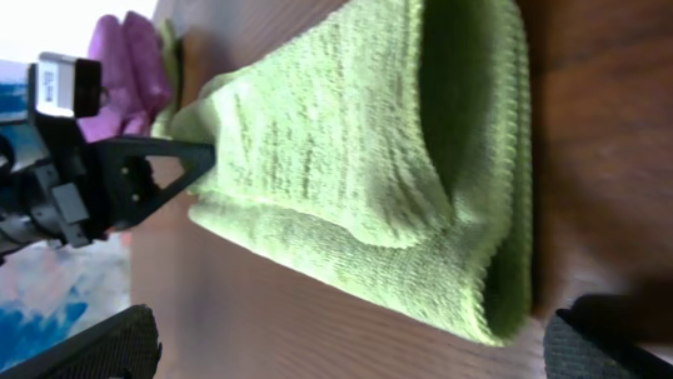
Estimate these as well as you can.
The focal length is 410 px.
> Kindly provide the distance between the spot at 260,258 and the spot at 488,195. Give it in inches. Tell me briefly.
They're about 7.2 inches apart.
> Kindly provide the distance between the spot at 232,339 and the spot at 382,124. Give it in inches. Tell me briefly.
They're about 10.0 inches apart.
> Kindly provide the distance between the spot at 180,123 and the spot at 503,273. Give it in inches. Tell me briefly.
They're about 12.0 inches apart.
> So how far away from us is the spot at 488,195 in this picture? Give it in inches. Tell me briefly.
Roughly 3.9 inches.
